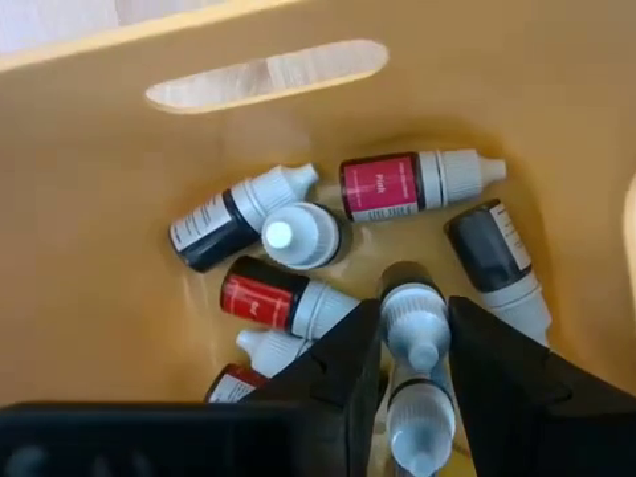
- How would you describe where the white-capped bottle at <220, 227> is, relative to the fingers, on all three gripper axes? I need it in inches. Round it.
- 2 inches to the left, 1 inch up, 1 inch forward
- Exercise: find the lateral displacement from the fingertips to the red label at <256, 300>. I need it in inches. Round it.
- 2 inches to the left
